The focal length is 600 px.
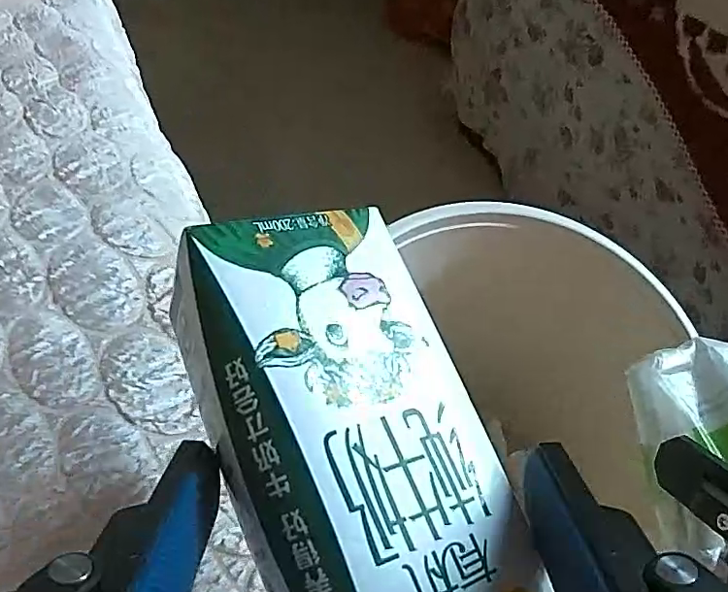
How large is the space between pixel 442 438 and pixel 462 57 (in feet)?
2.833

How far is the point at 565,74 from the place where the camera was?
2.167 feet

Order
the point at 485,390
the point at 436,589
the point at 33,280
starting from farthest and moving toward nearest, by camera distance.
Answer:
the point at 485,390
the point at 33,280
the point at 436,589

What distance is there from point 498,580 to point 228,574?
0.099 metres

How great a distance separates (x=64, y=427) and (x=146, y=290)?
6.1 cm

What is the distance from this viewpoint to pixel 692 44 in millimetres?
473

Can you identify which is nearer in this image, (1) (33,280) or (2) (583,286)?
(1) (33,280)

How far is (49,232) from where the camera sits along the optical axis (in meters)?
0.221

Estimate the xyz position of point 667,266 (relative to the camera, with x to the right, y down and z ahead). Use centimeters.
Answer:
(34.0, -3.4, 60.7)

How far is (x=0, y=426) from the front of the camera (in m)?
0.175

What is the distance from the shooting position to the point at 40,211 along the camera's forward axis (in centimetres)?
22.7

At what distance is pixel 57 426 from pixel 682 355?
0.213 meters

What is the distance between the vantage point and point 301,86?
3.251 ft

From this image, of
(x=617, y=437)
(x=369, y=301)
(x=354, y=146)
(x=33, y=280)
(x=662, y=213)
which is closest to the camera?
(x=369, y=301)

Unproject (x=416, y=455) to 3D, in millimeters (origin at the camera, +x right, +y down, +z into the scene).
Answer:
(9, 28, 103)

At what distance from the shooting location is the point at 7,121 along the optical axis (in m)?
0.255

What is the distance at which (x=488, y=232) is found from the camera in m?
0.377

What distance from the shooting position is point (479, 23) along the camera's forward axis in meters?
0.791

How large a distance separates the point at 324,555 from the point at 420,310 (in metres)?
0.052

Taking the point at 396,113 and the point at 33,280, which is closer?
the point at 33,280

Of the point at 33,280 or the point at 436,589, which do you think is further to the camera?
the point at 33,280

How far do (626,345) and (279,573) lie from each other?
359 millimetres

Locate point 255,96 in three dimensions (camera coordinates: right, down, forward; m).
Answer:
(-0.184, -0.339, 0.964)
